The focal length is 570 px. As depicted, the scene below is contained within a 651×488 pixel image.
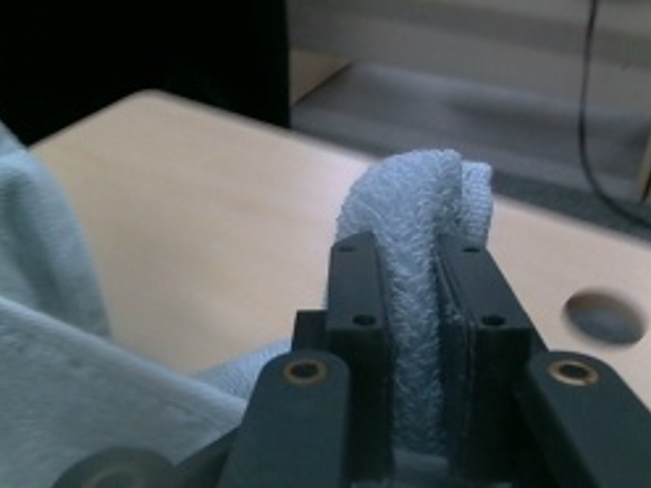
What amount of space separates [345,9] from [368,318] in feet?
5.488

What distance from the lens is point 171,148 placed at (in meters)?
0.568

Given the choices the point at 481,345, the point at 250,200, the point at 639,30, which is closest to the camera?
the point at 481,345

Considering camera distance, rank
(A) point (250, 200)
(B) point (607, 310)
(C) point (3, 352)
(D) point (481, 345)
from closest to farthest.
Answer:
1. (D) point (481, 345)
2. (C) point (3, 352)
3. (B) point (607, 310)
4. (A) point (250, 200)

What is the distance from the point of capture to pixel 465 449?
79 mm

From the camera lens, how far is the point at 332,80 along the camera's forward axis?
2165 millimetres

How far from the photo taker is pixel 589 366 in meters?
0.070

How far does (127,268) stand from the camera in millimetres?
437

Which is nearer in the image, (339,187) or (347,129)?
(339,187)

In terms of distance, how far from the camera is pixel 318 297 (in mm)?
395

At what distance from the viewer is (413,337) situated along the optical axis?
93 mm

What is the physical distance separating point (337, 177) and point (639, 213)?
1.260m

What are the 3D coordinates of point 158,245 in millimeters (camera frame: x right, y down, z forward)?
(-130, 1, 456)

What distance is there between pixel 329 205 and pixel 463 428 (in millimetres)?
399

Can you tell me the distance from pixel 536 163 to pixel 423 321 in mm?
1658

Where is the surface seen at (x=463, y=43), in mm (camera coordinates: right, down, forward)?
(363, -528, 1482)

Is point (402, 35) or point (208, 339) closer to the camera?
point (208, 339)

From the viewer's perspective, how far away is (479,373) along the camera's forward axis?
0.254 feet

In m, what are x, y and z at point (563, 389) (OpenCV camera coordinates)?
(0.028, 0.017, 0.065)

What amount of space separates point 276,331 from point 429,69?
1.368 metres

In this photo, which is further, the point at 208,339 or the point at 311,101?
the point at 311,101

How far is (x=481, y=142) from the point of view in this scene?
172.5 centimetres

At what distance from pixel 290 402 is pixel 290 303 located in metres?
0.331
